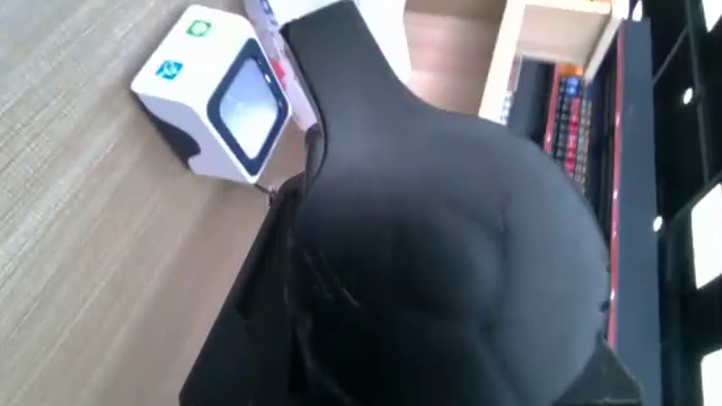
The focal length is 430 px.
Between the scanner at x=221, y=107 and the spot at pixel x=42, y=63, how far is it? No need to be exact.
Answer: ~11 cm
What is the depth value of the scanner at x=221, y=107? No need to be exact.
Answer: ~31 cm
How far is the spot at pixel x=108, y=150 from me, looking through this camera? No need to be exact.
Answer: ~29 cm
camera to the spot at pixel x=185, y=19 distance pls
No need to be exact.
Answer: ~32 cm
The spot at pixel x=479, y=76 — depth? No need to be exact.
Answer: ~81 cm
Can you tell how far the spot at pixel x=491, y=1 is from the camera? No need to be exact.
Answer: ~85 cm
As seen in the photo, which lies farther from the camera: the spot at pixel x=42, y=63 or the spot at pixel x=217, y=80?
Answer: the spot at pixel x=217, y=80
depth of the spot at pixel x=240, y=124
No need to be exact.
Answer: ~34 cm
